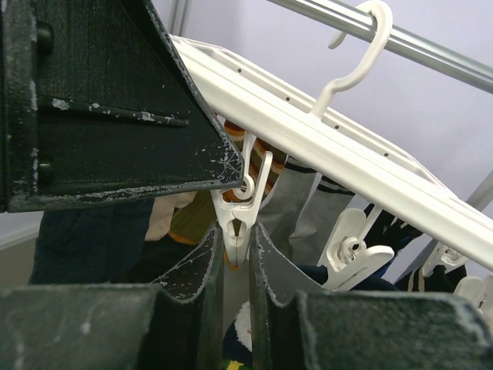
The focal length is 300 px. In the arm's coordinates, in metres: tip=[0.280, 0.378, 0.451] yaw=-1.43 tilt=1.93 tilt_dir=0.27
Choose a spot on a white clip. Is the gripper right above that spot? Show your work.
White clip: at (231, 212)
Spot straight below the gripper: (238, 228)
Offset right in the picture ≈ -0.008 m
Offset up in the picture ≈ -0.006 m, ignoring height (the point only appears above the landing spot because of the viewpoint)
Picture right, in the arm's axes = (cos(yaw), sin(yaw)) = (cos(-1.43), sin(-1.43)) = (0.140, -0.990)
Picture up, in the arm's axes = (-sin(yaw), cos(yaw)) = (0.990, 0.140)
Move = offset right × picture right + offset up × picture up = -0.008 × (0.140, -0.990) + (-0.006) × (0.990, 0.140) = (-0.007, 0.007) m
Goal = tip + move = (0.280, 0.378) + (-0.007, 0.007) = (0.273, 0.385) m
Length of the move = √((-0.007)² + 0.007²) = 0.010 m
Lined up (within 0.02 m)? 0.010 < 0.02, so yes
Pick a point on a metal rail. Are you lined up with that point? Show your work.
Metal rail: at (431, 52)
Spot straight below the gripper: (238, 228)
Offset right in the picture ≈ 0.140 m
Offset up in the picture ≈ 0.171 m
Picture right, in the arm's axes = (cos(yaw), sin(yaw)) = (cos(-1.43), sin(-1.43)) = (0.140, -0.990)
Picture up, in the arm's axes = (-sin(yaw), cos(yaw)) = (0.990, 0.140)
Move = offset right × picture right + offset up × picture up = 0.140 × (0.140, -0.990) + 0.171 × (0.990, 0.140) = (0.189, -0.115) m
Goal = tip + move = (0.280, 0.378) + (0.189, -0.115) = (0.469, 0.263) m
Length of the move = √(0.189² + (-0.115)²) = 0.221 m
Lined up (within 0.02 m)? 0.221 ≥ 0.02, so no
